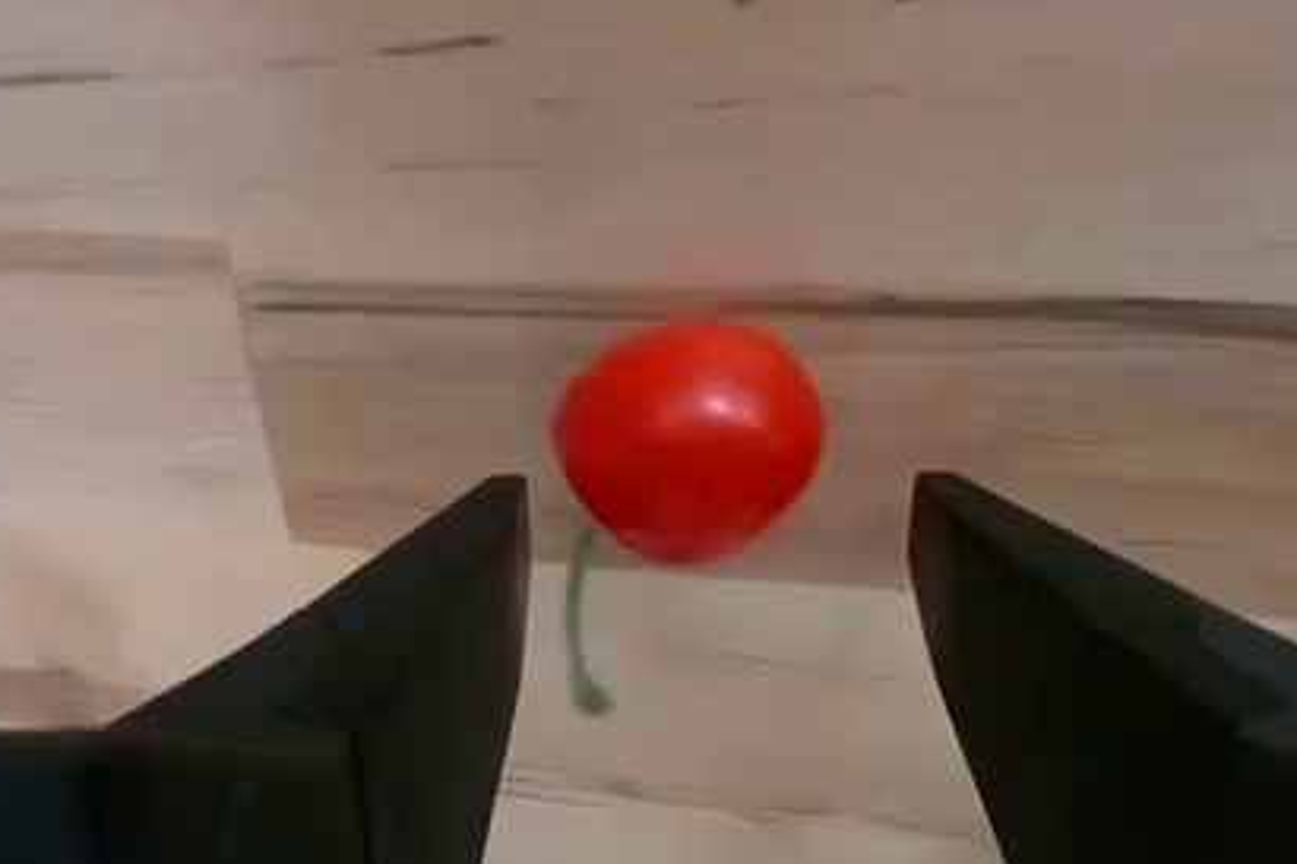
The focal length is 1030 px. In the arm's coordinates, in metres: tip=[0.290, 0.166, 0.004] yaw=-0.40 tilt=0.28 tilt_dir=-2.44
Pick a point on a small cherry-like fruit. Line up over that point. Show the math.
Small cherry-like fruit: pixel (684, 438)
Spot straight below the gripper: (735, 513)
Error right in the picture ≈ -0.006 m
Error up in the picture ≈ 0.012 m
Picture right, in the arm's axes = (cos(yaw), sin(yaw)) = (cos(-0.40), sin(-0.40)) = (0.921, -0.389)
Picture up, in the arm's axes = (-sin(yaw), cos(yaw)) = (0.389, 0.921)
Move = error right × picture right + error up × picture up = -0.006 × (0.921, -0.389) + 0.012 × (0.389, 0.921) = (-0.001, 0.013) m
Goal = tip + move = (0.290, 0.166) + (-0.001, 0.013) = (0.289, 0.179) m
Length of the move = √((-0.001)² + 0.013²) = 0.013 m
Lined up already (within 0.02 m)? 0.013 < 0.02, so yes
